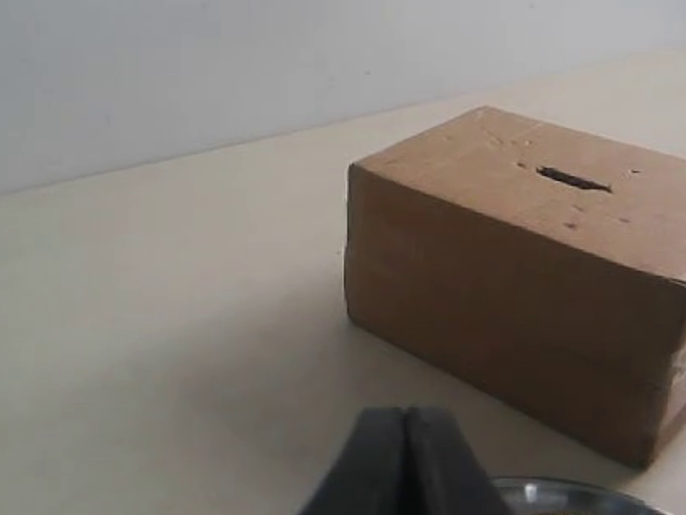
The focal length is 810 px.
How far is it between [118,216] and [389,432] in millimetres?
549

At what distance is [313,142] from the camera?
29.38 inches

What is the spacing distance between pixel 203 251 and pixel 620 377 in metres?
0.311

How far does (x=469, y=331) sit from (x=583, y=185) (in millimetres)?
98

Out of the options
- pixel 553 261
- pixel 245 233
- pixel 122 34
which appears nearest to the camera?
pixel 553 261

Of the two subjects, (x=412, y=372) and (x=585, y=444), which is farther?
(x=412, y=372)

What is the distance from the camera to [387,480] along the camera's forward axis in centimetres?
9.3

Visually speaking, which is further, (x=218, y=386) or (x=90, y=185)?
(x=90, y=185)

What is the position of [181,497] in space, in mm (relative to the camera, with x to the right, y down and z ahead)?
(-73, 109, 382)

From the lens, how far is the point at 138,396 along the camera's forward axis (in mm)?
446

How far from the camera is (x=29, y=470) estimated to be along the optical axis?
40.1 centimetres

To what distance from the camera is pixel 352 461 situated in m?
0.098

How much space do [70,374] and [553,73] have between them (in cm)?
64.9

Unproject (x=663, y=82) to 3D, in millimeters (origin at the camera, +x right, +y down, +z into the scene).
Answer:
(351, -192, 875)

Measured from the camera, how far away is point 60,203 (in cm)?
64.5

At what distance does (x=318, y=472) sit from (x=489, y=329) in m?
0.112

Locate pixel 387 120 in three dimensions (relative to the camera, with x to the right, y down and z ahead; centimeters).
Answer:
(4.4, -13.4, 79.3)

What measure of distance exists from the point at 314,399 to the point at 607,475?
15.4cm

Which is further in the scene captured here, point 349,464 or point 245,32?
point 245,32

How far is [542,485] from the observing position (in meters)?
0.365

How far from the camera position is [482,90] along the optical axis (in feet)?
2.834

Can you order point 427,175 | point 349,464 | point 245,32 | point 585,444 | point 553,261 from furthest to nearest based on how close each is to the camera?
point 245,32, point 427,175, point 585,444, point 553,261, point 349,464

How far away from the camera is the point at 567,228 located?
37.5cm
